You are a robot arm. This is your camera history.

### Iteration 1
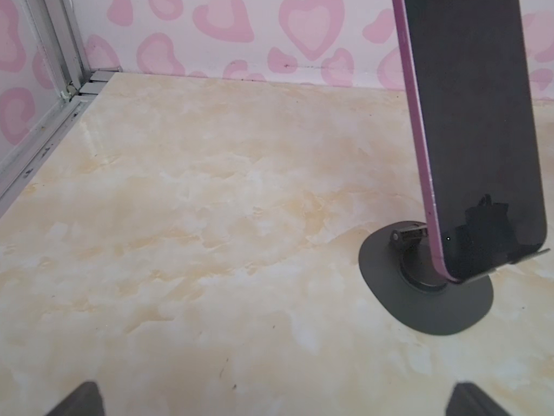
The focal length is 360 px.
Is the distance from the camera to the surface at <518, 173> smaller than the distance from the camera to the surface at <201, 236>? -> yes
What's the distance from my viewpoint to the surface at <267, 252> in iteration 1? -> around 255 millimetres
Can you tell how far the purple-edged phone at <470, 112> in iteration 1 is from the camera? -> around 178 millimetres

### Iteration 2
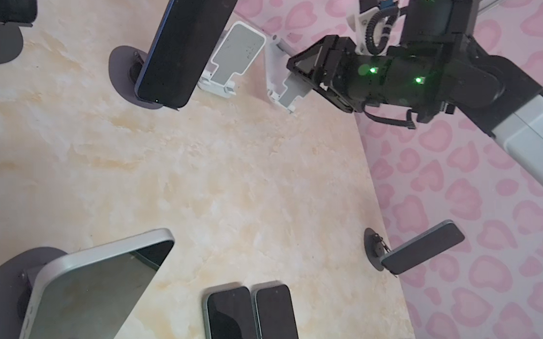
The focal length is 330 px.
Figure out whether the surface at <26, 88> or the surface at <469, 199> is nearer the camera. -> the surface at <26, 88>
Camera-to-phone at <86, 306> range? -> around 173 millimetres
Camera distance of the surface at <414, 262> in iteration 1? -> around 247 millimetres

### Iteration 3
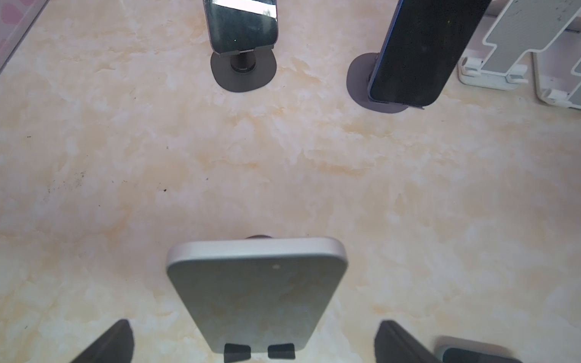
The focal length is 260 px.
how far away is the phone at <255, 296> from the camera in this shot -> around 116 millimetres
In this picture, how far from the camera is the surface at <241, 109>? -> around 306 millimetres
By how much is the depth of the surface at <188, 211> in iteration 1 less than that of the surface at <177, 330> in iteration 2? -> 56 millimetres
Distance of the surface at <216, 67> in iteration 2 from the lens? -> around 479 millimetres
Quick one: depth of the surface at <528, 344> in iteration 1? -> around 219 millimetres
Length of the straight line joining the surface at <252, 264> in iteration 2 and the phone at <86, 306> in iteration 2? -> around 289 millimetres
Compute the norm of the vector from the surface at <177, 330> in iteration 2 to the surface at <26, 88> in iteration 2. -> around 278 millimetres
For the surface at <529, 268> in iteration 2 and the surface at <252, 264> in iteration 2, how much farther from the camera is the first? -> around 242 millimetres
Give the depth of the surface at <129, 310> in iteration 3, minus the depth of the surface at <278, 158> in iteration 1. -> -109 millimetres
